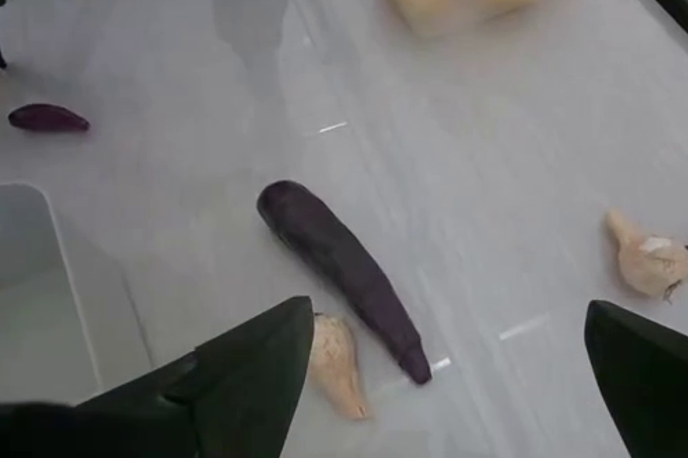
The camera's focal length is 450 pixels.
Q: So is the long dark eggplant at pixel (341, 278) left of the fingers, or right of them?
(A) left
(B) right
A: A
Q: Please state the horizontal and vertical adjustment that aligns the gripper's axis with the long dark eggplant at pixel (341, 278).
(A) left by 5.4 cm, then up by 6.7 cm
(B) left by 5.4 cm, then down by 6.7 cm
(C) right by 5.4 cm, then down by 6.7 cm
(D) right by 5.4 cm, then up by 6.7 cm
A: B
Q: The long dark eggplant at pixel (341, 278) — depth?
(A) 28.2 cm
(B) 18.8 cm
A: A
